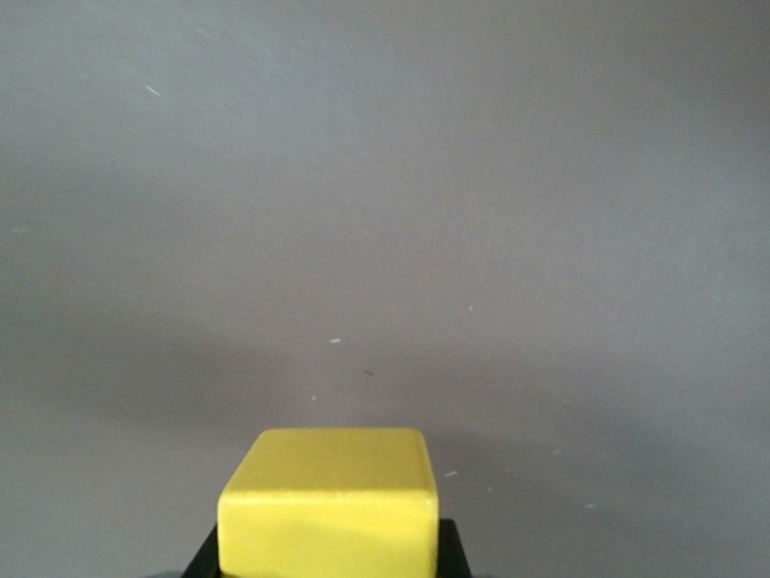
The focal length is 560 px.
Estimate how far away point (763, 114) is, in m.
0.237
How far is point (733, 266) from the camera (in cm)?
25.2
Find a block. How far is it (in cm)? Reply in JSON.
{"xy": [326, 511], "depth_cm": 13.4}
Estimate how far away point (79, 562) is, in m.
0.307
